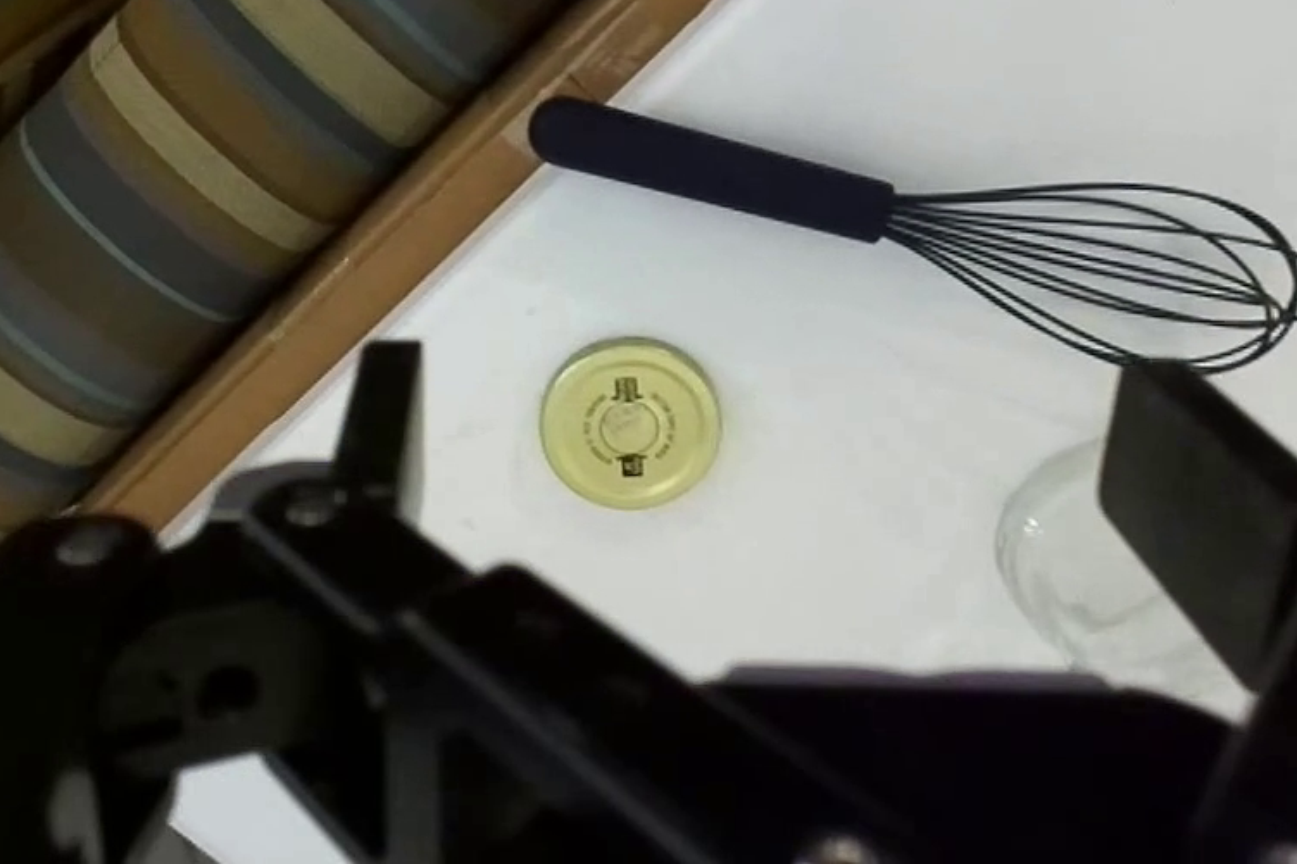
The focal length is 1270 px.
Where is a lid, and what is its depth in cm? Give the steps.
Pixel: (630, 404)
Edge pixels: (542, 423), (720, 423)
Apparent span = 720 - 542 = 178 px
Real span ≈ 6.5 cm
Depth = focal length * real span / apparent span = 1270 * 6.5 / 178 = 46.4 cm
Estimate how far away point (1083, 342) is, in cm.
45.6
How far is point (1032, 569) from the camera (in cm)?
47.2
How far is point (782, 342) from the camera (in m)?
0.461
